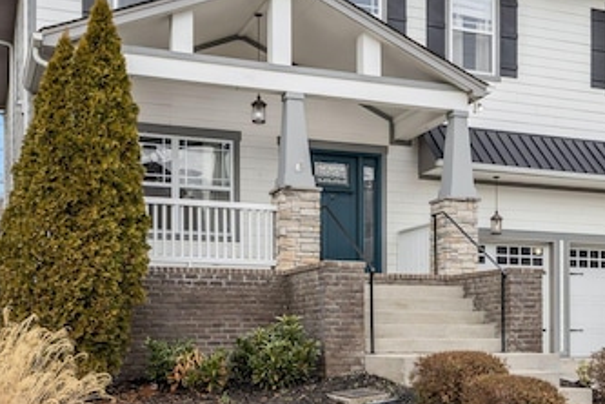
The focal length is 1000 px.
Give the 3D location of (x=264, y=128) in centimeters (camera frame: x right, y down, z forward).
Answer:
(-51, -100, 1354)

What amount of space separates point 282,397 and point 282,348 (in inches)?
28.3

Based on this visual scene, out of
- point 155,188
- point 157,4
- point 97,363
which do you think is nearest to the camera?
point 97,363

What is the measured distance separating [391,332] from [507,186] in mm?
5007

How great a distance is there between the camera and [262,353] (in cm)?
985

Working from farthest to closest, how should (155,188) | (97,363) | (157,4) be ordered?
(155,188)
(157,4)
(97,363)

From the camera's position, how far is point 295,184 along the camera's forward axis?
1130 centimetres

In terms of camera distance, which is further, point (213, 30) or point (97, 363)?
point (213, 30)

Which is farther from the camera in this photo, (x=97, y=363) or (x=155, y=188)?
(x=155, y=188)

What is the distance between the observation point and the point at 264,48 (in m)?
13.2

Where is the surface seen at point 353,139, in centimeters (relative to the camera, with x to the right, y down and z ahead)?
(72, -88, 1398)

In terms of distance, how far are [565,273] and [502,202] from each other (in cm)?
163

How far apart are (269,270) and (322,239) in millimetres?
2638

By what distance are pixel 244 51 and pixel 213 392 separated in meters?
5.25

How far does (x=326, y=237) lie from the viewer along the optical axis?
13.8 meters

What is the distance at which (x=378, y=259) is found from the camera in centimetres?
1414

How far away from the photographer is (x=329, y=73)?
11.6 meters

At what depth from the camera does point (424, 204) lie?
47.1 feet

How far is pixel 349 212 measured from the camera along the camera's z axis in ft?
46.2

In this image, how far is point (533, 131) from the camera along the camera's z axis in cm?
1526

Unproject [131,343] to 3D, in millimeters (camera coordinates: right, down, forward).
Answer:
(-1687, 1393, 10178)

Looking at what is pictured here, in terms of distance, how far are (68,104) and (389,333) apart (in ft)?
13.5

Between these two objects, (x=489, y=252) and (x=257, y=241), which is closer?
(x=257, y=241)
